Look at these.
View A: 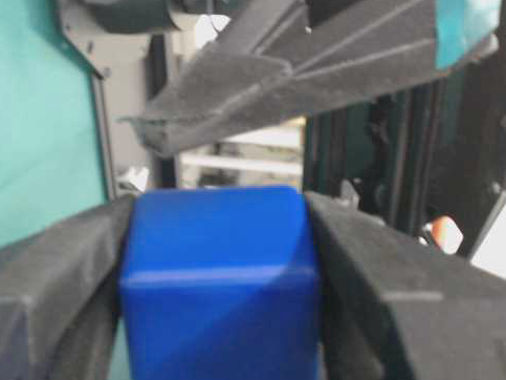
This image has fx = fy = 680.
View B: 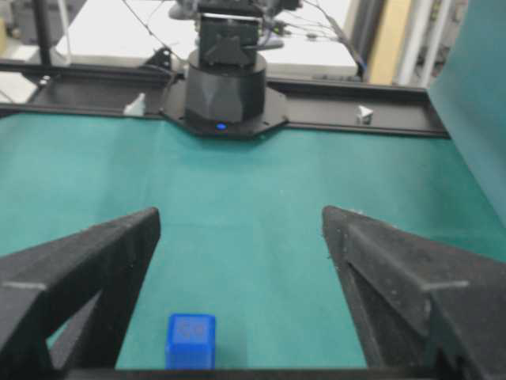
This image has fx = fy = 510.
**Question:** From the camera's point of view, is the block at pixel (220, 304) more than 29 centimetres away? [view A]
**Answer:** no

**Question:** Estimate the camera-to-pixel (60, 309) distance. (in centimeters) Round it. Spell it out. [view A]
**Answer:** ten centimetres

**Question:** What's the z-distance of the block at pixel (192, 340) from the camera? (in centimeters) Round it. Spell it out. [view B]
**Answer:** thirty-nine centimetres

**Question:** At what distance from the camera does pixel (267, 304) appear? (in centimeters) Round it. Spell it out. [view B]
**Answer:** fifty centimetres

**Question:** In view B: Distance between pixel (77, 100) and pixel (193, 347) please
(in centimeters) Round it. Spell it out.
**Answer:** fifty-two centimetres

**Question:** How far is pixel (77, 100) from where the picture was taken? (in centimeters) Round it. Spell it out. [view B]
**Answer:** seventy-eight centimetres

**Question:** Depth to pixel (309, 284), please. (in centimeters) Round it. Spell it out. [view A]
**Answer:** thirteen centimetres

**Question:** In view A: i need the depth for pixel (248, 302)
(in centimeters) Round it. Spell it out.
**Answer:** thirteen centimetres

